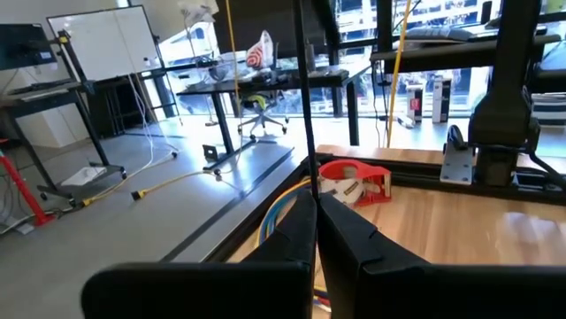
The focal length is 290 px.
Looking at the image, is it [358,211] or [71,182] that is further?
[71,182]

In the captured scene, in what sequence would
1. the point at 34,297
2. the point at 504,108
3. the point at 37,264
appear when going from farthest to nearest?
the point at 37,264
the point at 34,297
the point at 504,108

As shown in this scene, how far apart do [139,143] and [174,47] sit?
1254 mm

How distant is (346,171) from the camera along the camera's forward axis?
1.670ft

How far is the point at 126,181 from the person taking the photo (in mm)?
2677

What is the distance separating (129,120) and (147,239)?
2864 millimetres

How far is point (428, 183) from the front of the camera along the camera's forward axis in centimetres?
46.8

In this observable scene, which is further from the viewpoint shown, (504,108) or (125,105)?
(125,105)

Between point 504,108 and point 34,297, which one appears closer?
point 504,108

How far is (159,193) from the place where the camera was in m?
2.362

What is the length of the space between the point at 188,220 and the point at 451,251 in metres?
1.849

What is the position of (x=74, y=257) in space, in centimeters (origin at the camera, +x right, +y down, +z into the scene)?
(-134.9, 60.8, 180.9)

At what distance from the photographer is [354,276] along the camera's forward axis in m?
0.063

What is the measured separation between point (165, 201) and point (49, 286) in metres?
0.842

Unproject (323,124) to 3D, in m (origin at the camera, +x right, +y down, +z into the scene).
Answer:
(0.393, -0.393, 2.990)

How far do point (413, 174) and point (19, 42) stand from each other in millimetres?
3182

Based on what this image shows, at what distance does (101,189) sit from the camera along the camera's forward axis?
2.623 meters

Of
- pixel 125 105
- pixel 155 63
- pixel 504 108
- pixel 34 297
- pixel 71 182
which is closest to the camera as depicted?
pixel 504 108

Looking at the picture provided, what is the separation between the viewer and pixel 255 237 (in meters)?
0.433

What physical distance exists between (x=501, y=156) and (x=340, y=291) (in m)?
0.477

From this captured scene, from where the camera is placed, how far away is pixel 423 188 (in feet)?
1.547

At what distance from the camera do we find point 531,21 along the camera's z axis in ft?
1.203

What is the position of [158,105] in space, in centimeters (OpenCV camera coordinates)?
(-182.0, -82.0, 408.9)
